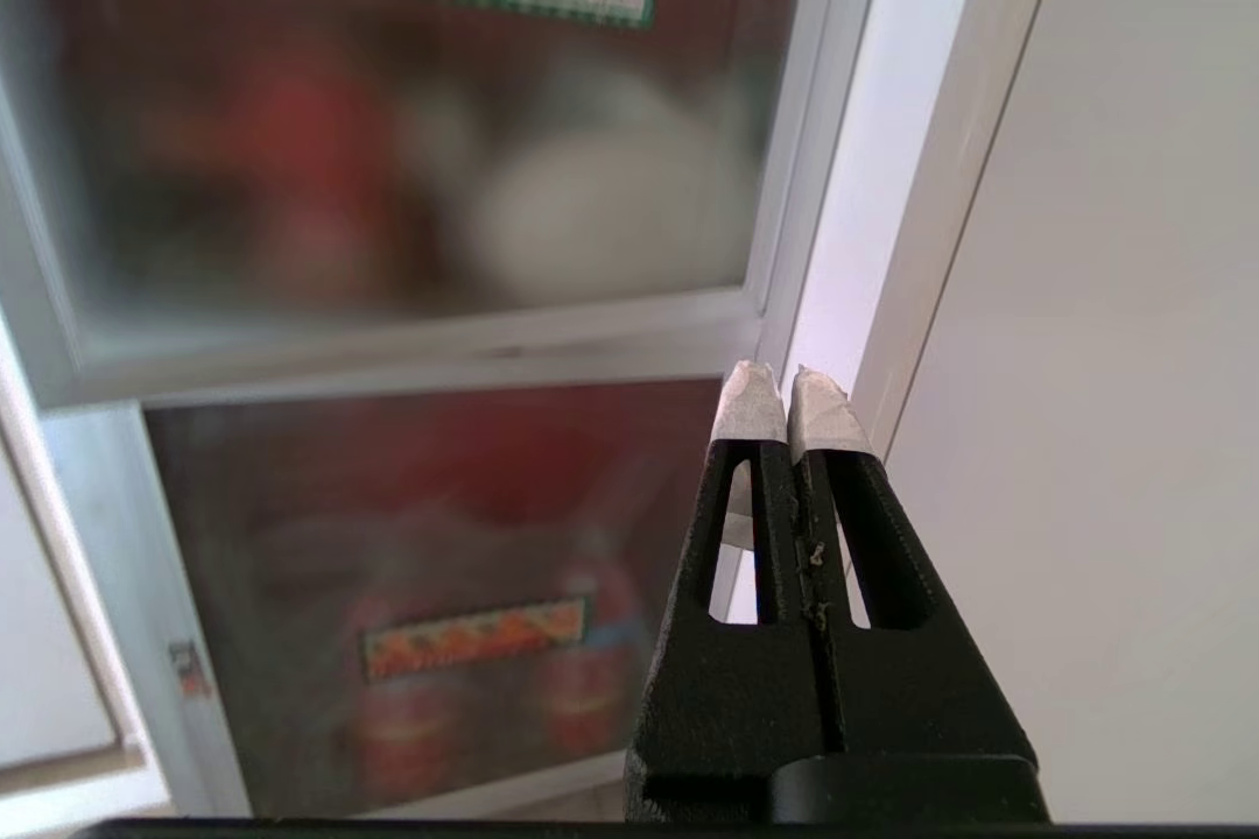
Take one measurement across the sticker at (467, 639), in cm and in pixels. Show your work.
True size ≈ 26.3 cm
Edges: (364, 657), (586, 620)
Size in the image = √((586 − 364)² + (657 − 620)²) = 225 px
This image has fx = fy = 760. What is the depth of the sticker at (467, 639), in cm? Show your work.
Distance = focal length × true size / size in the image = 760 × 26.3 / 225 = 88.8 cm
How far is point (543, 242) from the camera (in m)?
0.723
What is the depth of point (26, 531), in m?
0.876
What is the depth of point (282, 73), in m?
0.568
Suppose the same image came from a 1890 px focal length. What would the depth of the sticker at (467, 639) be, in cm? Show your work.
Distance = focal length × true size / size in the image = 1890 × 26.3 / 225 = 220.9 cm
